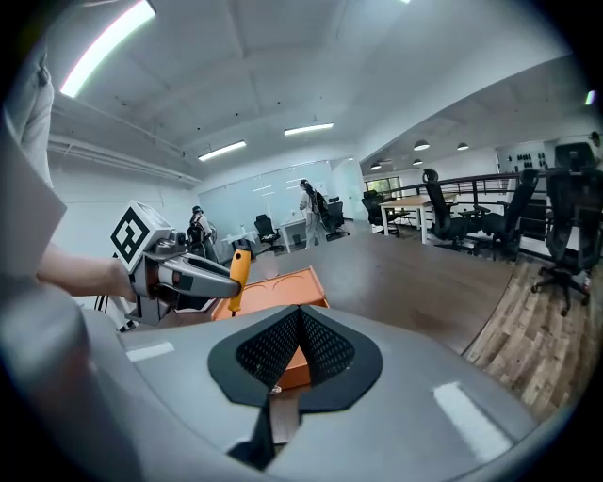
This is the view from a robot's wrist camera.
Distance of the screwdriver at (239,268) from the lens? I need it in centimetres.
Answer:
18.6
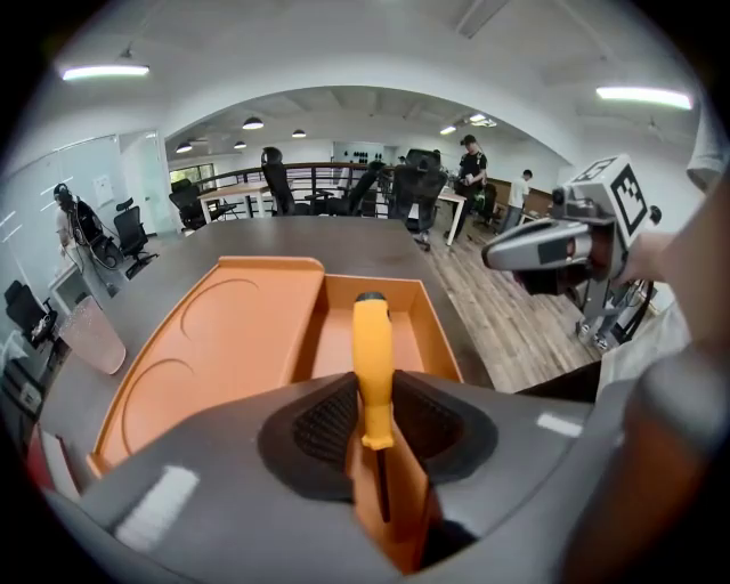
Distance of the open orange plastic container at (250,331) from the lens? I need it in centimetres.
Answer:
11.6
